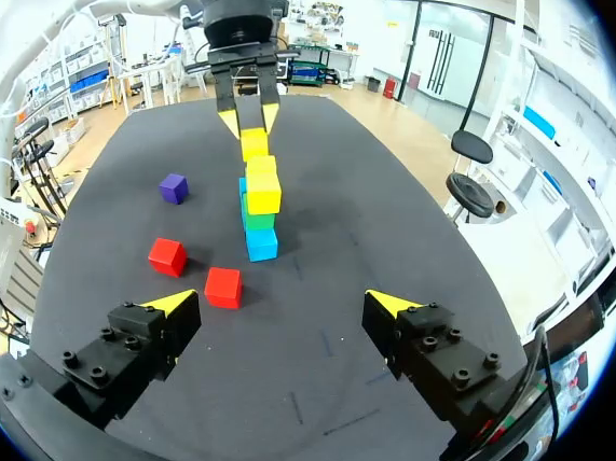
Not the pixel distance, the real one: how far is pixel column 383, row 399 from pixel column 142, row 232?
343 millimeters
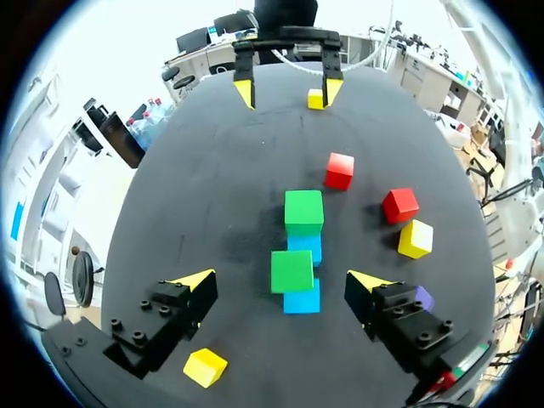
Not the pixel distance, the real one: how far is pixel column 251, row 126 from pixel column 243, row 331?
311 millimeters
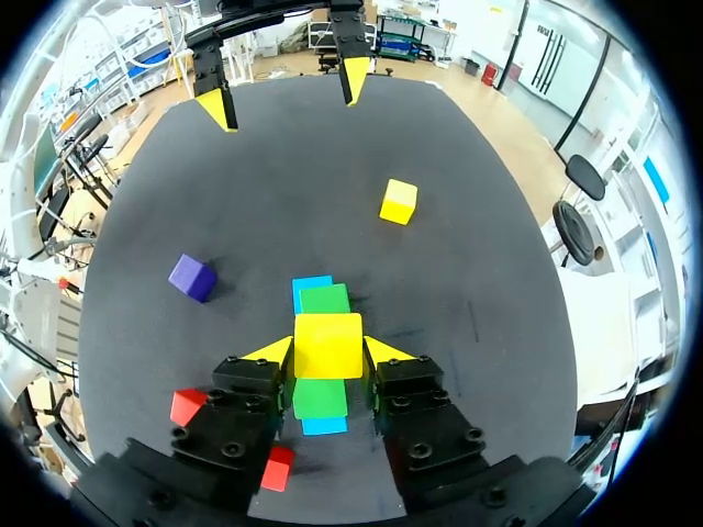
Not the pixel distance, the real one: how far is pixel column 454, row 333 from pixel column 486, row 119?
2746 millimeters
